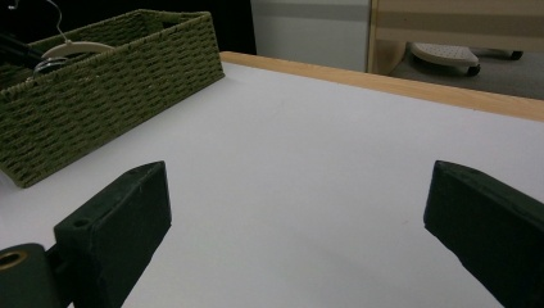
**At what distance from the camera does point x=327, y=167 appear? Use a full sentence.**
The camera sees point x=327, y=167 at a depth of 32.0cm.

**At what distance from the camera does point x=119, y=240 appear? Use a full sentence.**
The camera sees point x=119, y=240 at a depth of 6.4cm.

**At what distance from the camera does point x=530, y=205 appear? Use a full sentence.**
The camera sees point x=530, y=205 at a depth of 6.4cm.

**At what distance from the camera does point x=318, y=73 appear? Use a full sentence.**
The camera sees point x=318, y=73 at a depth of 55.7cm.

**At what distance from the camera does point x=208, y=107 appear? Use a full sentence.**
The camera sees point x=208, y=107 at a depth of 47.5cm.

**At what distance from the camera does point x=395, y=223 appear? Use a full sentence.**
The camera sees point x=395, y=223 at a depth of 25.1cm.

